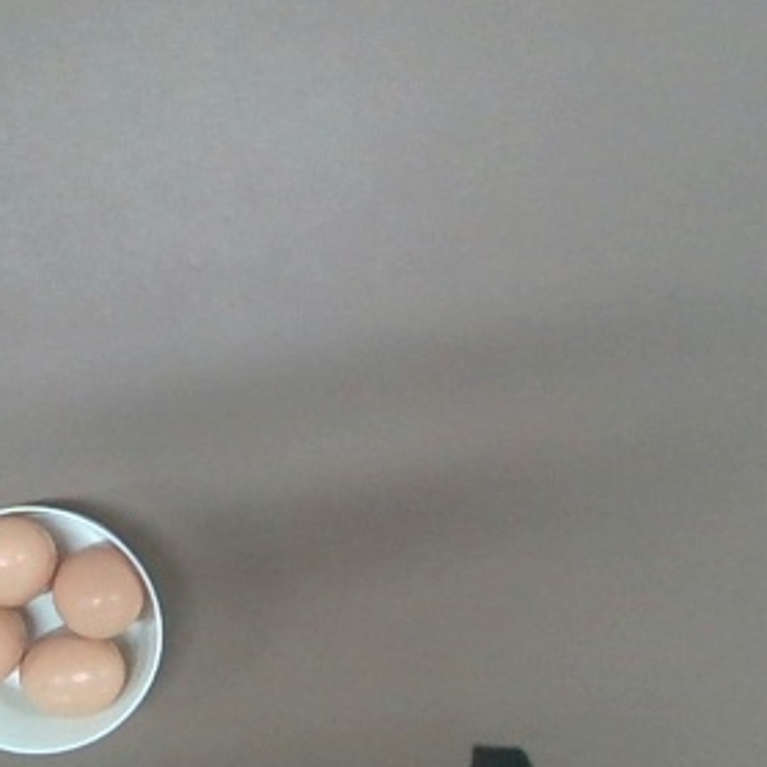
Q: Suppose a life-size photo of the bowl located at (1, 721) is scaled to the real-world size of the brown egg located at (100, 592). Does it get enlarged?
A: no
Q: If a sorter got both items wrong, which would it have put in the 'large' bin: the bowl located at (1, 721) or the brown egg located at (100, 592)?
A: the brown egg
